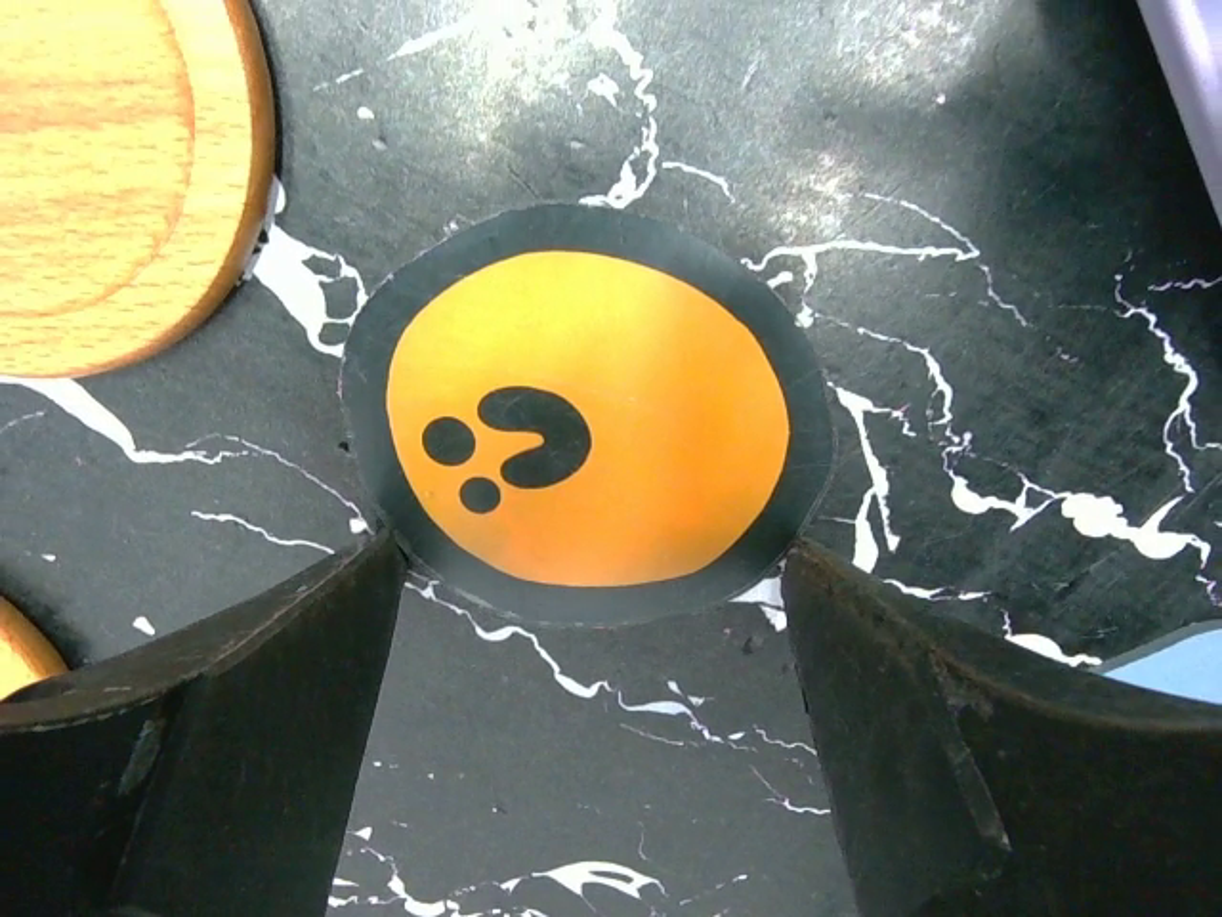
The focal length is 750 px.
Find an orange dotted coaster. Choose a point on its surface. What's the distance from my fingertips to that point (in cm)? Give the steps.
Where the fingertips would meet: at (587, 559), depth ≈ 14.9 cm
Orange dotted coaster: at (587, 409), depth ≈ 13.5 cm
Ahead = object depth - fingertip depth = 13.5 - 14.9 = -1.4 cm
Right of the fingertips ≈ 0.0 cm
Down from the fingertips ≈ -2.9 cm
Distance = sqrt(ahead^2 + right^2 + down^2) = sqrt((-1.4)^2 + 0.0^2 + (-2.9)^2) = 3.2 cm
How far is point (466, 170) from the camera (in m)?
0.124
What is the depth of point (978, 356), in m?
0.136
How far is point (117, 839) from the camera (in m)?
0.065
